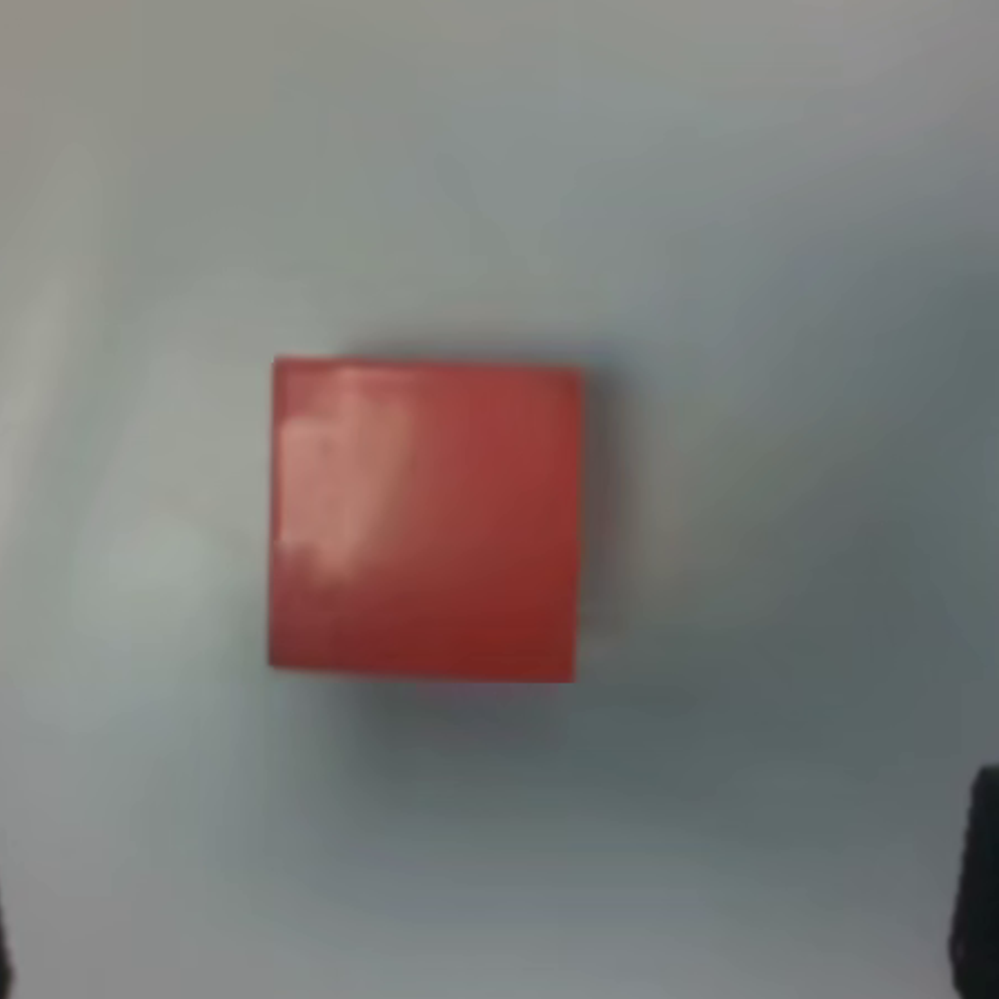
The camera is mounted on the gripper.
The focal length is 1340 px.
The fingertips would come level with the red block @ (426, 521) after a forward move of 59 mm.
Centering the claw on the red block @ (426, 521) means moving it 3 mm to the left and 7 mm up.
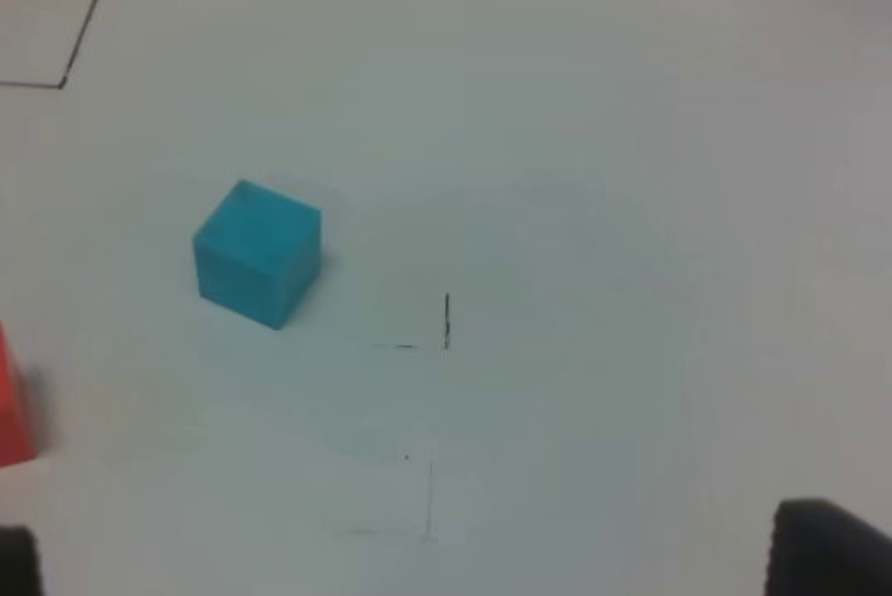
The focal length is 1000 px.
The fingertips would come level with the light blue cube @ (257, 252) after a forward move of 295 mm.
